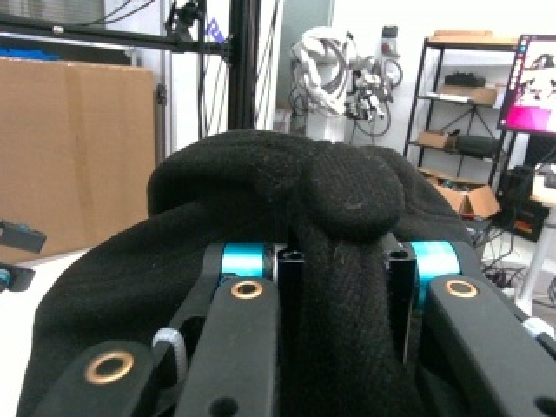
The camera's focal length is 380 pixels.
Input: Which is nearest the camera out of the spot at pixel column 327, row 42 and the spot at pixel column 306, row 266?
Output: the spot at pixel column 306, row 266
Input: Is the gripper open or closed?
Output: The gripper is partly open, with black fabric between its fingers.
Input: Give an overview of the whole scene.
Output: Black cloth fills the middle of the view, with the dark fingers of a gripper around it. Behind it are a large cardboard box on the left, a white robot arm on a stand, and a metal shelf holding boxes and equipment. A lit screen is partly visible at the right edge.
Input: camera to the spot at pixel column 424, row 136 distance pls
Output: 305 cm
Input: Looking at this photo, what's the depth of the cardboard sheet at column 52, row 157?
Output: 161 cm
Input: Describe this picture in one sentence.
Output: A robot gripper holds up a piece of black fabric in a cluttered lab or workshop.
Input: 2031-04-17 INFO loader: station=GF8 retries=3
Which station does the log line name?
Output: The log line names station GF8.
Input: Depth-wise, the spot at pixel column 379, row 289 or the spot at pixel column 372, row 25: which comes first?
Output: the spot at pixel column 379, row 289
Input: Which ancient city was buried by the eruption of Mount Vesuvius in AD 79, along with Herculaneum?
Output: Pompeii
